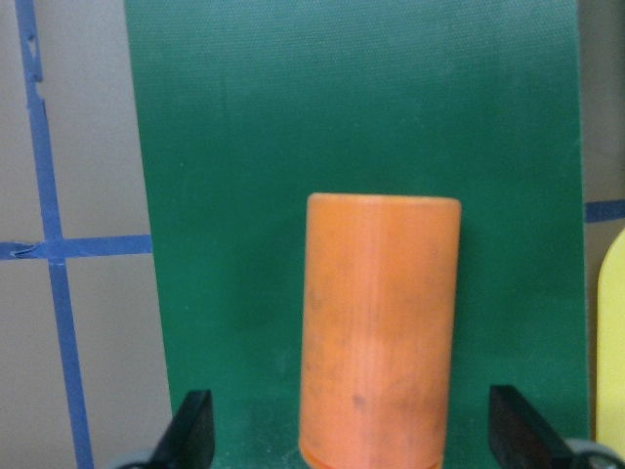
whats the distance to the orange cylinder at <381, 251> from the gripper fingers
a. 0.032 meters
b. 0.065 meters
b.
